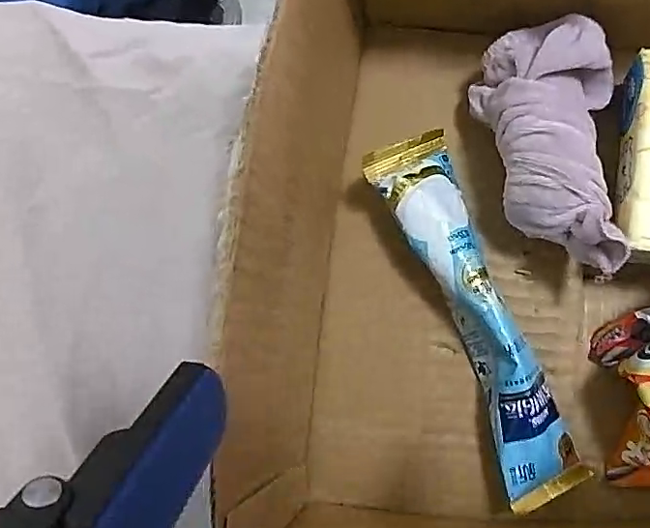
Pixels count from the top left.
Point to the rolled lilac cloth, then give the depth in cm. (545,138), 22 centimeters
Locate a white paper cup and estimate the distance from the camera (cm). This photo doesn't show any white paper cup.
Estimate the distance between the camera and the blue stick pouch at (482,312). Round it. Roughly 24 centimeters from the viewpoint.
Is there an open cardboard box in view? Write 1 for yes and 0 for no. 1
